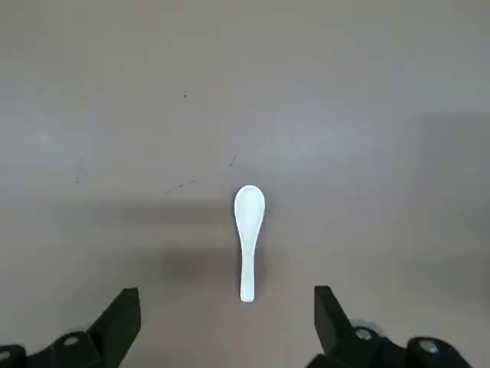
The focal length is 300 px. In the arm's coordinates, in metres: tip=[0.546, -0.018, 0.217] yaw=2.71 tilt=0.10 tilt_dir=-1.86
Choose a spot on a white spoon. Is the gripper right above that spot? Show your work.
White spoon: at (249, 199)
Where the gripper would land: (241, 229)
Gap right in the image ≈ 0.009 m
Gap up in the image ≈ 0.035 m
Image right, in the arm's axes = (cos(yaw), sin(yaw)) = (cos(2.71), sin(2.71)) = (-0.908, 0.418)
Image up, in the arm's axes = (-sin(yaw), cos(yaw)) = (-0.418, -0.908)
Move = gap right × image right + gap up × image up = 0.009 × (-0.908, 0.418) + 0.035 × (-0.418, -0.908) = (-0.023, -0.028) m
New position = tip + move = (0.546, -0.018) + (-0.023, -0.028) = (0.523, -0.046) m
Distance to move = √((-0.023)² + (-0.028)²) = 0.036 m
Lined up (within 0.02 m)? 0.036 ≥ 0.02, so no
